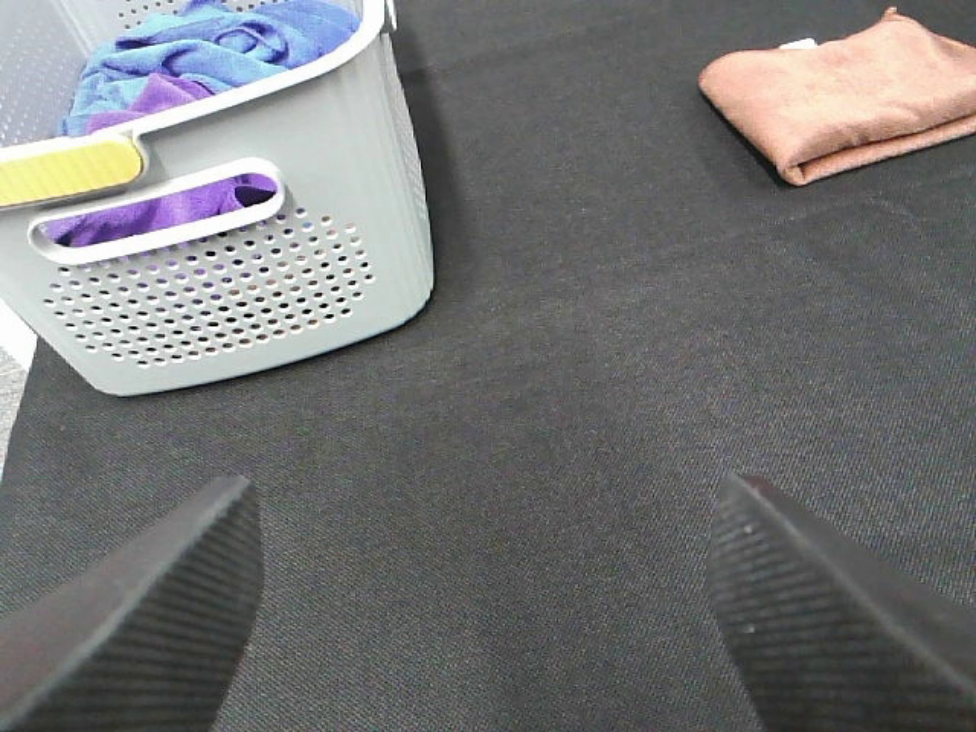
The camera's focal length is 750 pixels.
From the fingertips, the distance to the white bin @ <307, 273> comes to 31.0 cm.
